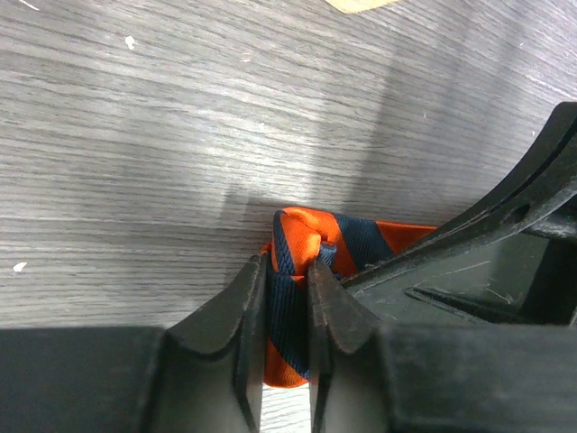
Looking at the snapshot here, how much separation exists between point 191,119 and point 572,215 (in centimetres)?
12.1

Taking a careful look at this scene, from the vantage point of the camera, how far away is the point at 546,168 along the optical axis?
0.410ft

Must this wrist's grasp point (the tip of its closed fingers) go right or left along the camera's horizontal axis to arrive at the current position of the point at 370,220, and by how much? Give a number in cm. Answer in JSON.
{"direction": "right", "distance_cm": 3.8}

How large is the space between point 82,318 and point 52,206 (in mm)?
38

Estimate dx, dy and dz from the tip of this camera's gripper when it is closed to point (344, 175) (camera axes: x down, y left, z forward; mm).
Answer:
(-36, -25, 16)

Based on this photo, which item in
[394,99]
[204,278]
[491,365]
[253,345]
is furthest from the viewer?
[394,99]

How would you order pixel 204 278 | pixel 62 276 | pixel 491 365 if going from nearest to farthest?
pixel 491 365 → pixel 62 276 → pixel 204 278

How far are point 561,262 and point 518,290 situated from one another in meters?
0.016

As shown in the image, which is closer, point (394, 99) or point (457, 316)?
point (457, 316)

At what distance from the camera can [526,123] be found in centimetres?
22.3

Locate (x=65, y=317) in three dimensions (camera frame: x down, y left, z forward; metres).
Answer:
(0.032, 0.071, 0.123)

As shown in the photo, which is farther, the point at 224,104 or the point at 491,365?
the point at 224,104

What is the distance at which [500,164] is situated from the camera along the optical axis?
0.726 feet

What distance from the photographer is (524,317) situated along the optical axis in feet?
0.429

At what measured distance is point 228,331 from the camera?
7.8cm

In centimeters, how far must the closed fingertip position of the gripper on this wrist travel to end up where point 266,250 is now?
0.9

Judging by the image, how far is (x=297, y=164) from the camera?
0.502 ft

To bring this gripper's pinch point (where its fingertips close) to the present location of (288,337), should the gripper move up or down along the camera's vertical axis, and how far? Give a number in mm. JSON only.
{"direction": "down", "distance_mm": 20}

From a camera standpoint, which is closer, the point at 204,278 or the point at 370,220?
the point at 204,278

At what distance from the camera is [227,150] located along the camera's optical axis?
13.7cm

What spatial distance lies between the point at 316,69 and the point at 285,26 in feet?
0.064

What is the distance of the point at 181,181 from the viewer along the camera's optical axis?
13.1 centimetres

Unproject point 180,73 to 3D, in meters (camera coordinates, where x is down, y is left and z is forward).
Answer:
(-0.045, 0.034, 0.123)

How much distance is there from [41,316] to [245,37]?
0.362 feet

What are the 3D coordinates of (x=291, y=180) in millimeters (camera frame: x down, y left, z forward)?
(-14, -1, 153)

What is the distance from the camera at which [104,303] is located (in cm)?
12.8

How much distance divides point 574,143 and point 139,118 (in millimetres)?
132
